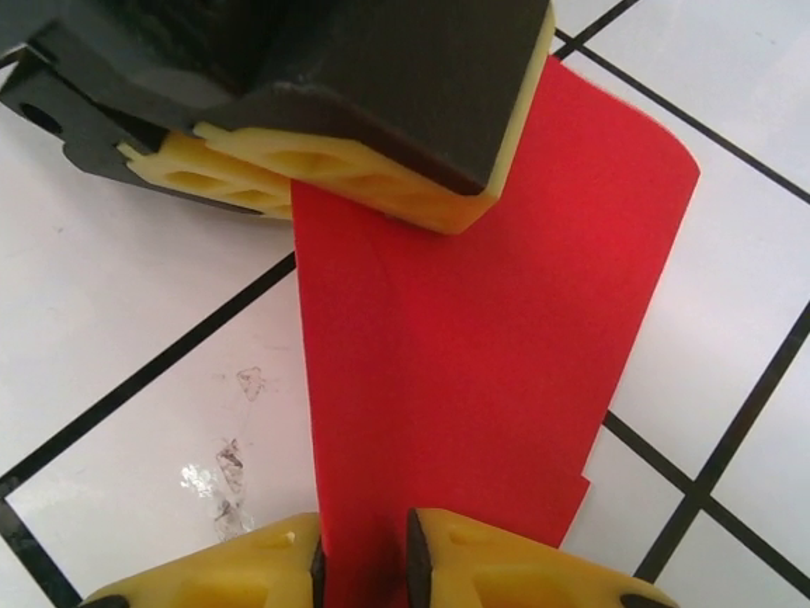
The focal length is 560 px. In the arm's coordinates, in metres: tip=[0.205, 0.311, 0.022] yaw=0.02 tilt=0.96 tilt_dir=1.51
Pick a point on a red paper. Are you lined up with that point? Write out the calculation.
Red paper: pixel (468, 354)
Going straight down, the gripper lands at: (370, 544)
Error right in the image ≈ 0.022 m
Error up in the image ≈ 0.039 m
Image right, in the arm's axes = (cos(yaw), sin(yaw)) = (cos(0.02), sin(0.02)) = (1.000, 0.020)
Image up, in the arm's axes = (-sin(yaw), cos(yaw)) = (-0.020, 1.000)
Move = error right × image right + error up × image up = 0.022 × (1.000, 0.020) + 0.039 × (-0.020, 1.000) = (0.021, 0.039) m
Target = tip + move = (0.205, 0.311) + (0.021, 0.039) = (0.226, 0.350) m
Length of the move = √(0.021² + 0.039²) = 0.044 m
Lined up (within 0.02 m)? 0.044 ≥ 0.02, so no
